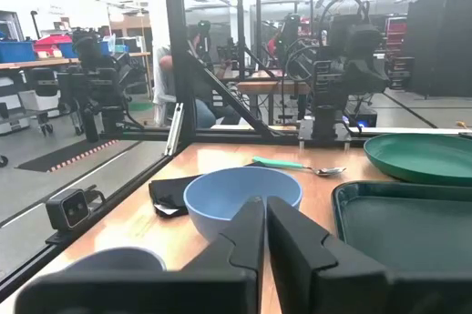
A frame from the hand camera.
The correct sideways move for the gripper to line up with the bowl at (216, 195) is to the left.
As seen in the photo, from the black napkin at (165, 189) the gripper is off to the right.
